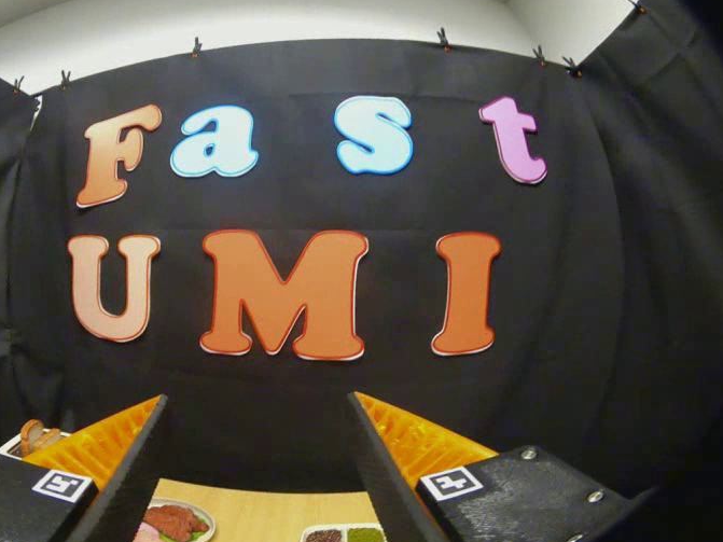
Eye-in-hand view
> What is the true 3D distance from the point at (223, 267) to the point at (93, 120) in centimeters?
approx. 76.7 centimetres
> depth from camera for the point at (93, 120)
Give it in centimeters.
approx. 79.9 centimetres
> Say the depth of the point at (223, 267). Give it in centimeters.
approx. 77.5 centimetres
